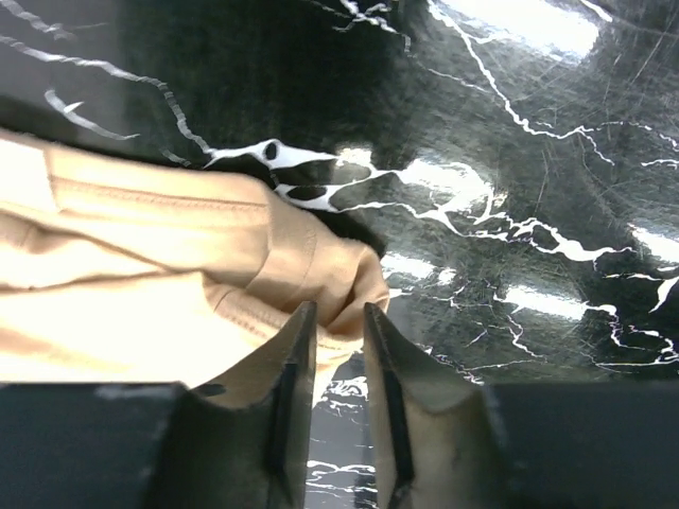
The tan cloth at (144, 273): still ahead of the fingertips after they advance 0.6 inches in the direction they face?
Yes.
Determine how far the end effector tips are from the white care label. [inches] Round it.
5 inches.
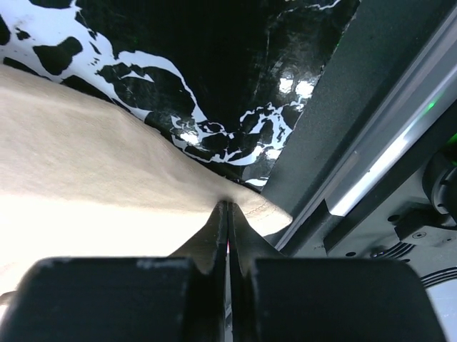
Determine how far the end effector tips are from the tan cloth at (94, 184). [inches] Round it.
3 inches.
